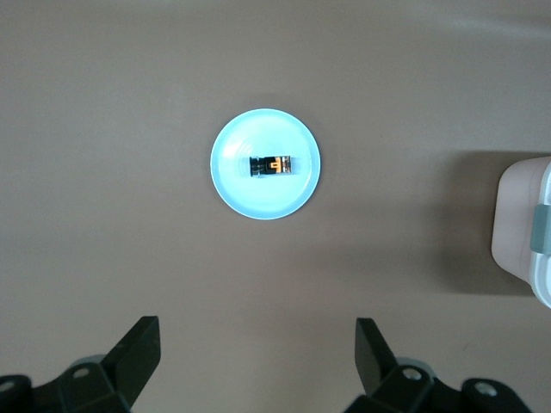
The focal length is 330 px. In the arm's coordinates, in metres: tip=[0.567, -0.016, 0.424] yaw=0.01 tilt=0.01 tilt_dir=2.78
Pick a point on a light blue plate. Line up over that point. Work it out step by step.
Light blue plate: pixel (261, 132)
Where the gripper would land: (274, 224)
Error right in the image ≈ -0.018 m
Error up in the image ≈ 0.159 m
Image right, in the arm's axes = (cos(yaw), sin(yaw)) = (cos(0.01), sin(0.01)) = (1.000, 0.010)
Image up, in the arm's axes = (-sin(yaw), cos(yaw)) = (-0.010, 1.000)
Move = error right × image right + error up × image up = -0.018 × (1.000, 0.010) + 0.159 × (-0.010, 1.000) = (-0.020, 0.159) m
New position = tip + move = (0.567, -0.016) + (-0.020, 0.159) = (0.547, 0.143) m
Length of the move = √((-0.020)² + 0.159²) = 0.160 m
Already lined up (within 0.02 m)? 0.160 ≥ 0.02, so no
